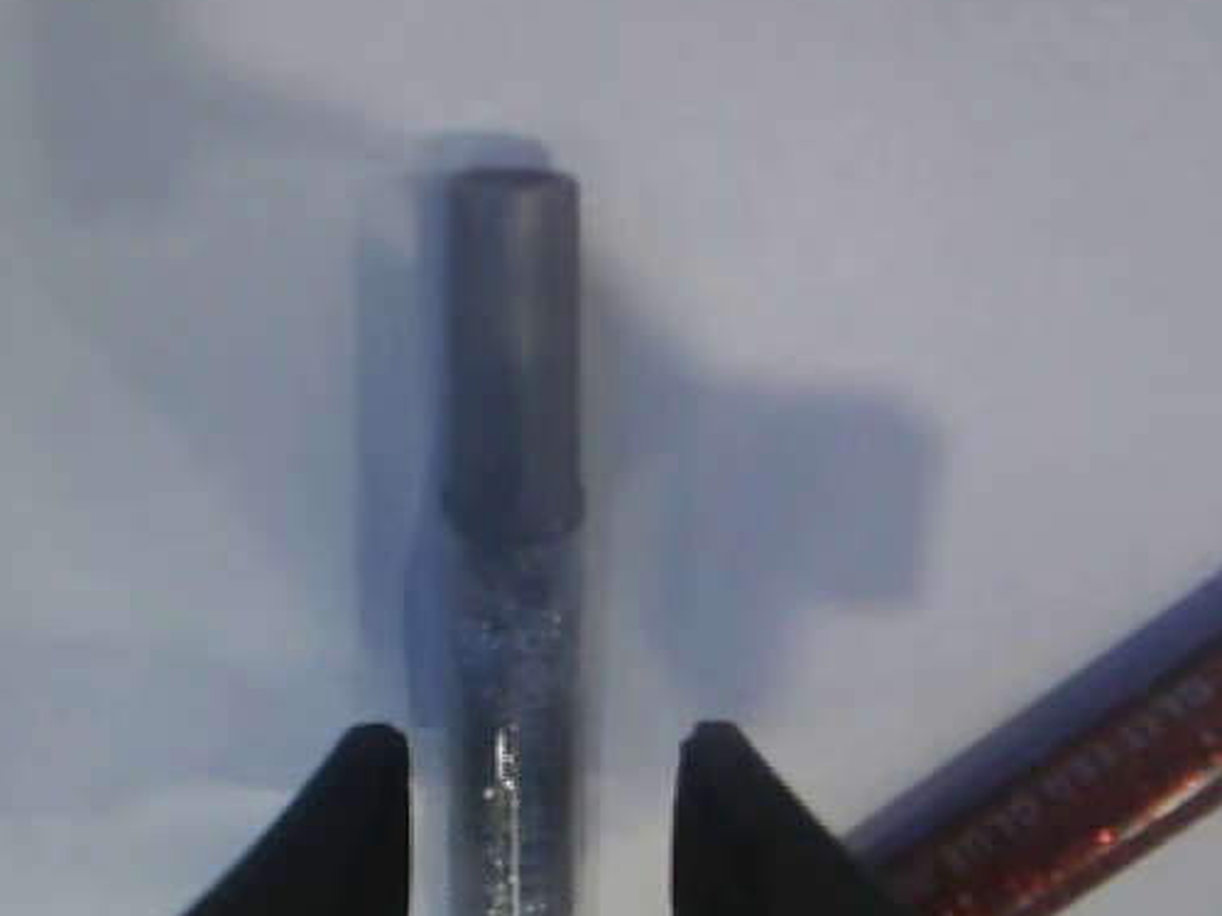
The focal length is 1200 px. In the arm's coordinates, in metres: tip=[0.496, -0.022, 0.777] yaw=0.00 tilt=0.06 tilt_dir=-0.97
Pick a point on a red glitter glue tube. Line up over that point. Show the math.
Red glitter glue tube: at (1154, 762)
Spot straight below the gripper: (544, 794)
Offset right in the picture ~ 0.063 m
Offset up in the picture ~ 0.002 m
Picture right, in the arm's axes = (cos(yaw), sin(yaw)) = (cos(0.00), sin(0.00)) = (1.000, 0.000)
Picture up, in the arm's axes = (-sin(yaw), cos(yaw)) = (0.000, 1.000)
Move = offset right * picture right + offset up * picture up = 0.063 * (1.000, 0.000) + 0.002 * (0.000, 1.000) = (0.063, 0.002) m
Target = tip + move = (0.496, -0.022) + (0.063, 0.002) = (0.559, -0.020) m
Length of the move = sqrt(0.063**2 + 0.002**2) = 0.063 m
Already lined up (within 0.02 m)? 0.063 >= 0.02, so no
